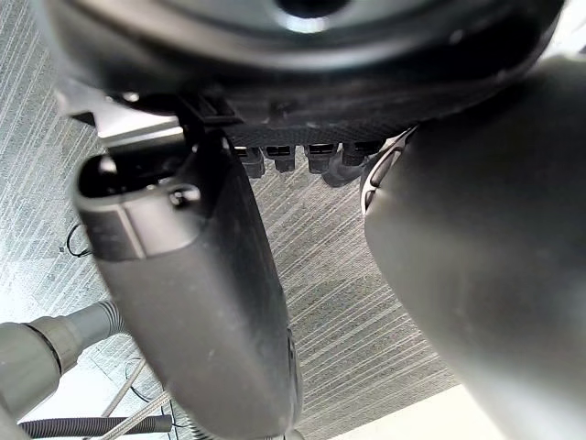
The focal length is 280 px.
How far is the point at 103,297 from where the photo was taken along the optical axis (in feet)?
2.782

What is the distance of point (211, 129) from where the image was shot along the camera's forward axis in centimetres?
5.7

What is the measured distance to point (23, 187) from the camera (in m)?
0.800

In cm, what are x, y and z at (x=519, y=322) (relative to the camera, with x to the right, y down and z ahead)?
(6.2, 2.7, 7.7)

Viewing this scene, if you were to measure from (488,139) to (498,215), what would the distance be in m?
0.027

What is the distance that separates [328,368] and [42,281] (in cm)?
94.3

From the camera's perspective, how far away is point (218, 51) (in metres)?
0.040

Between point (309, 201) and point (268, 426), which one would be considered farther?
point (309, 201)

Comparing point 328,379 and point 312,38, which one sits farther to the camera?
point 328,379

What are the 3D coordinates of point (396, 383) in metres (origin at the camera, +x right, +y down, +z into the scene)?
(0.247, 0.403, 0.698)

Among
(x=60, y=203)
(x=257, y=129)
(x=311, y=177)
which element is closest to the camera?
(x=257, y=129)

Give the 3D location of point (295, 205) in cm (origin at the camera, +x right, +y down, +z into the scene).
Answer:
(-0.8, -4.1, 63.0)

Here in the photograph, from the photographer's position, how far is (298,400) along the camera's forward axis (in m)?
0.090

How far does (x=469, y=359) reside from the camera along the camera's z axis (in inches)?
3.55

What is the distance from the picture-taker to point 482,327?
8.5 centimetres

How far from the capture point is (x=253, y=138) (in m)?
0.077

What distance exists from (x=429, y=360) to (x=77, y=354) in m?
0.692

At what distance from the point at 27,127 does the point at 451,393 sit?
1284 millimetres

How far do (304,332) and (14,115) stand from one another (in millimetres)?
982

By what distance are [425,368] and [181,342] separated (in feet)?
2.544

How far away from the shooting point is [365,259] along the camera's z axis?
2.070 feet

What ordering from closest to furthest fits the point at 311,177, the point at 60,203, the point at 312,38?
the point at 312,38, the point at 311,177, the point at 60,203

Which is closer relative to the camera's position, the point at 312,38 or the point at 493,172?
the point at 312,38
